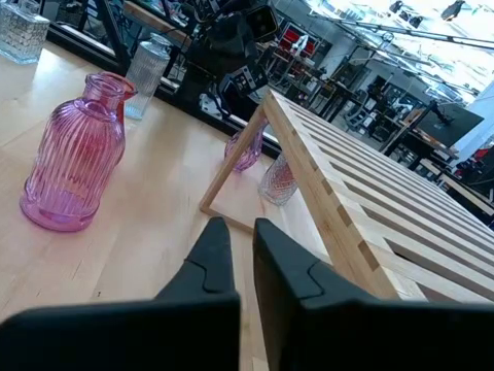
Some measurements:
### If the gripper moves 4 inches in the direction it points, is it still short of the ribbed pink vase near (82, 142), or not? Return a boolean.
true

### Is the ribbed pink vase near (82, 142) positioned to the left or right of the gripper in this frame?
From the hand's current position, the ribbed pink vase near (82, 142) is to the left.

